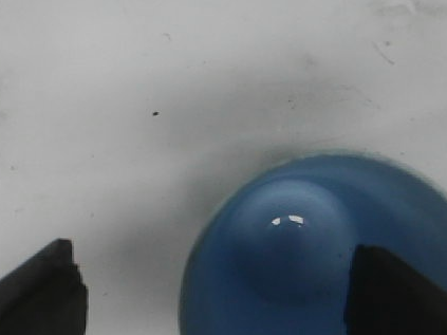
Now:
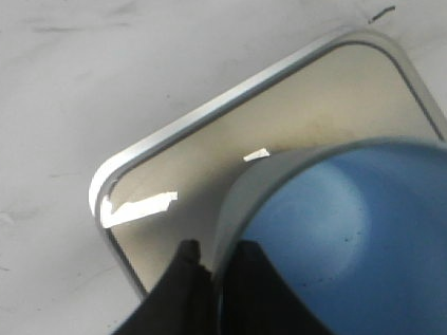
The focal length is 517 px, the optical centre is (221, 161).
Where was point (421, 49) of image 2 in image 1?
out of view
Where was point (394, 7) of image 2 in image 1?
out of view
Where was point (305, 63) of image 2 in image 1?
out of view
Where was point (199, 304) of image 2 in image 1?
on the gripper
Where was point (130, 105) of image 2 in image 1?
out of view
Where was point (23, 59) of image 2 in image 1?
out of view
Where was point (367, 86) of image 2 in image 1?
out of view
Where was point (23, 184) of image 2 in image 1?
out of view
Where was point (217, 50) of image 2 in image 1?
out of view
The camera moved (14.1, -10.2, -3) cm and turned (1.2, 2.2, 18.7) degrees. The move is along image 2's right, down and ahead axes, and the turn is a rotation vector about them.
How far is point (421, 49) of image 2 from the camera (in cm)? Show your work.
In image 1: out of view, so can't triangulate
Depth by eye ~ 24.9 cm
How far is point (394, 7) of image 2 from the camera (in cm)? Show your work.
In image 1: out of view, so can't triangulate
Depth by eye ~ 24.9 cm
